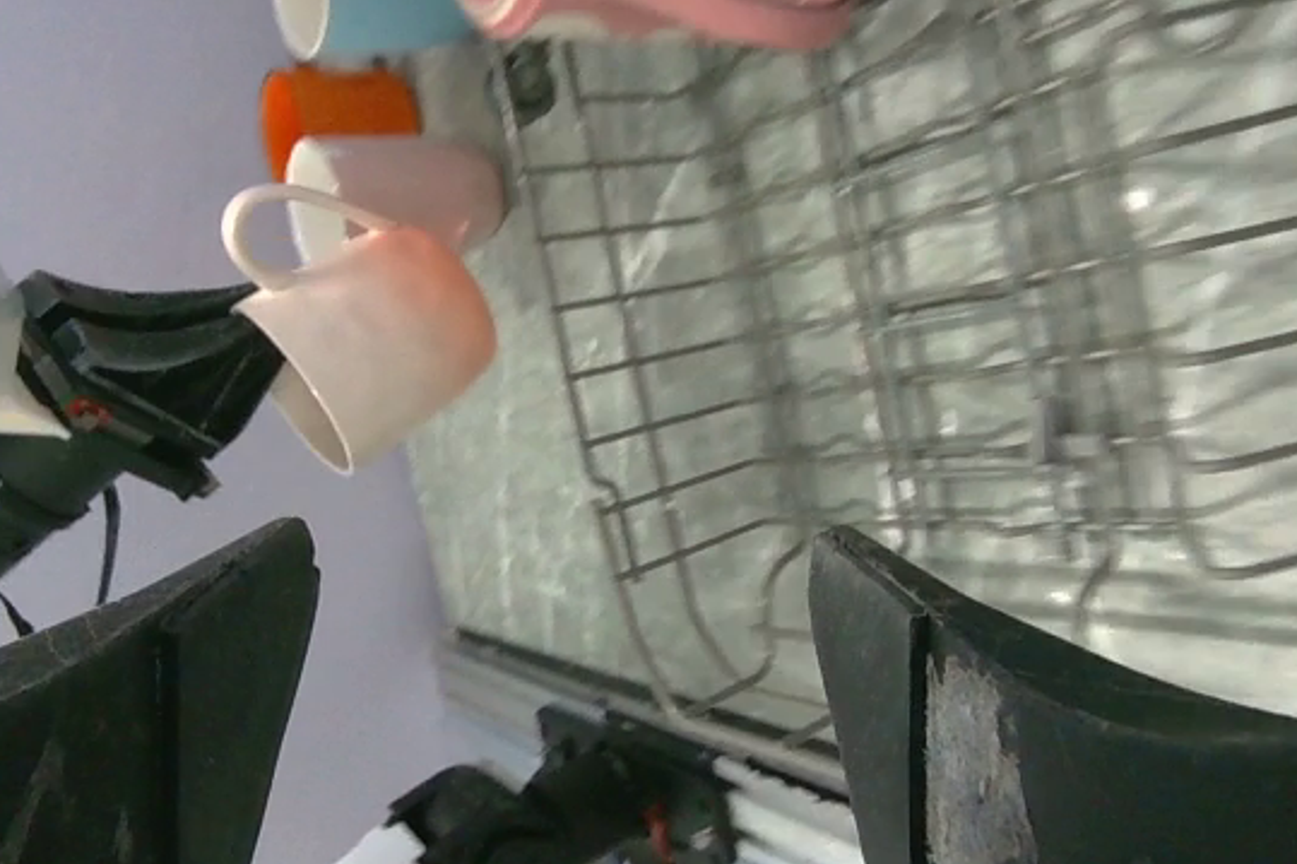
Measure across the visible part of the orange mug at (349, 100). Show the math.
Physical span ≈ 11.0 cm
Opposite edges: (261, 132), (404, 81)
Span in pixels = √((404 - 261)² + (132 - 81)²) = 152 px
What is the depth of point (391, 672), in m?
0.84
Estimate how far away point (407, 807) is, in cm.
55.0
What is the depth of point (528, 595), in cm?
68.7
